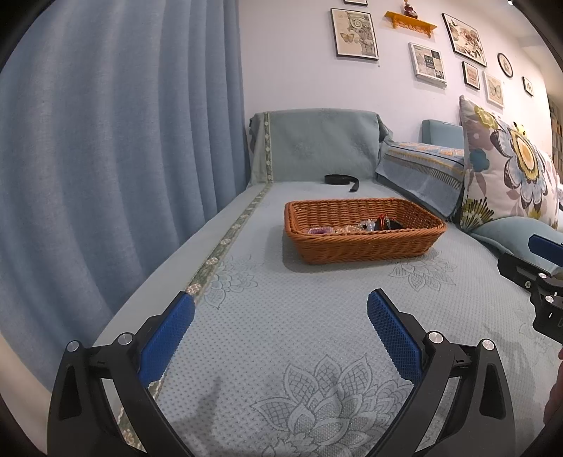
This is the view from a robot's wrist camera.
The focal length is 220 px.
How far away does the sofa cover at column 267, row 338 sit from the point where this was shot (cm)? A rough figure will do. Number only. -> 22
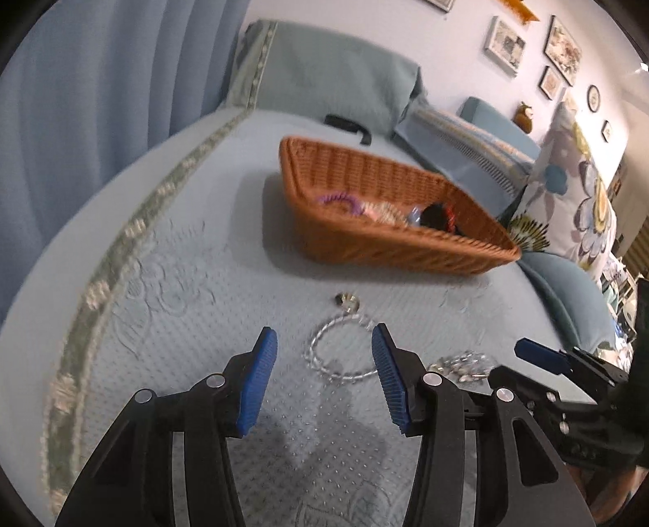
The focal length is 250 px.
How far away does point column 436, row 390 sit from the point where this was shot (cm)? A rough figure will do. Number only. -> 7
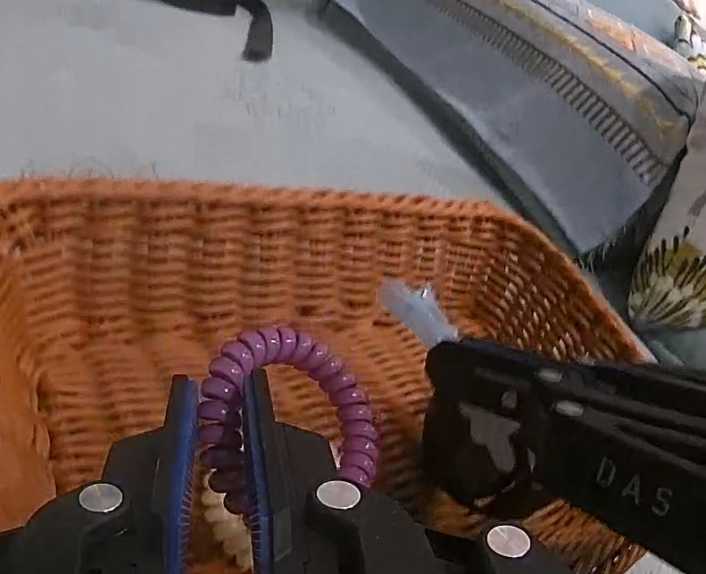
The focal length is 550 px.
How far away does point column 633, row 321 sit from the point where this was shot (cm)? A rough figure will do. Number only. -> 45
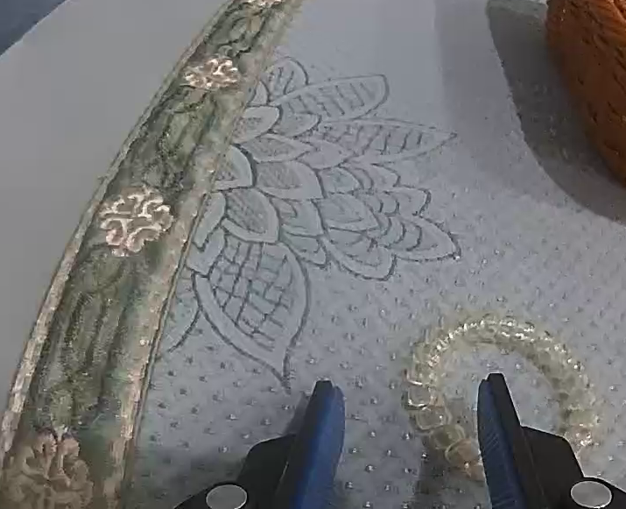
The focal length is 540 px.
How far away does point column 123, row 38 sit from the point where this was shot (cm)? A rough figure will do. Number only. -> 25
